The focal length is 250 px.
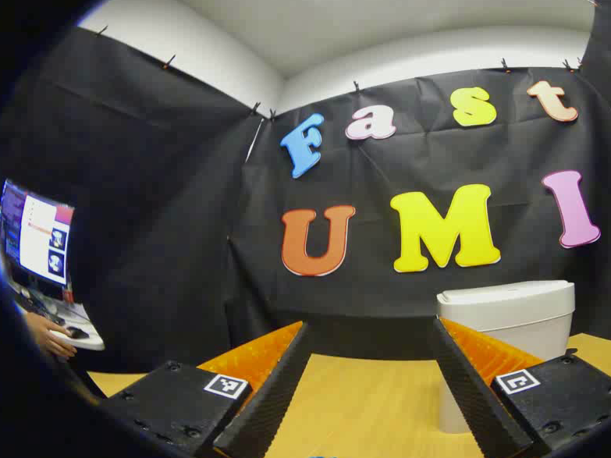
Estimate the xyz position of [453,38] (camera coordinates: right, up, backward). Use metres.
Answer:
(0.893, 1.526, -1.008)

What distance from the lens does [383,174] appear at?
799 millimetres

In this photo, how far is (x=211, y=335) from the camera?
82.9 cm

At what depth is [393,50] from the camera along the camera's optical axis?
1296 millimetres

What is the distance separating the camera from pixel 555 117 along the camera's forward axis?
459 mm

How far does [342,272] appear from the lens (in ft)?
2.534

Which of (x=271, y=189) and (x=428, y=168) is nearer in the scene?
(x=428, y=168)

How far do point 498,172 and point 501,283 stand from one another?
396 mm

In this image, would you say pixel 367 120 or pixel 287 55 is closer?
pixel 367 120

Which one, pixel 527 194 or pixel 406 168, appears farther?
pixel 406 168

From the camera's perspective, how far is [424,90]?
0.792 meters

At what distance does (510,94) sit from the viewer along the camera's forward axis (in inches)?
22.84

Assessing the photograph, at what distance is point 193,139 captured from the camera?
887mm

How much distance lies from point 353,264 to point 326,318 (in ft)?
0.721

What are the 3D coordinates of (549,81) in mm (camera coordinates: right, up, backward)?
(945, 716, -464)

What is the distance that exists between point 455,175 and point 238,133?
0.961 metres

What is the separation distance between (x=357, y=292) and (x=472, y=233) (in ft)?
1.312
